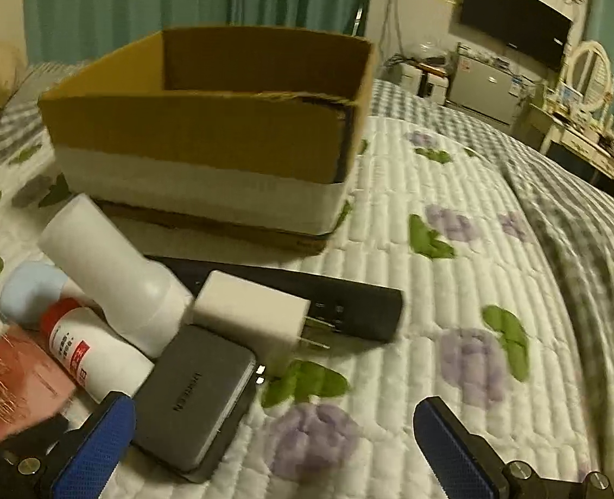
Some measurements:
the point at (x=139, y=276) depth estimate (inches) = 5.6
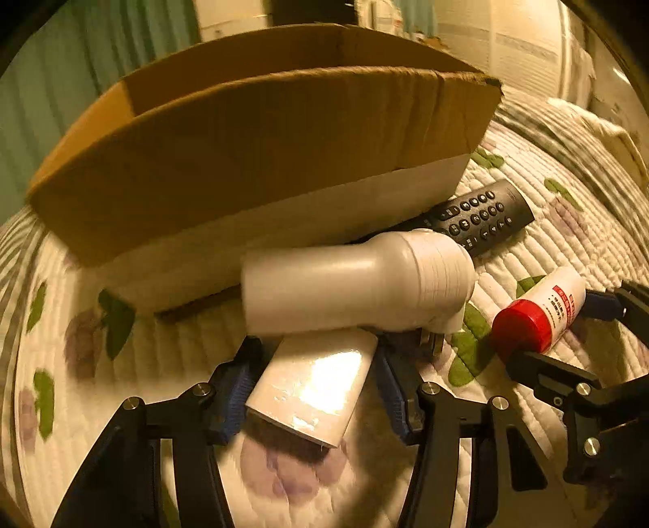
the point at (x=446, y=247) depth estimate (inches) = 3.4
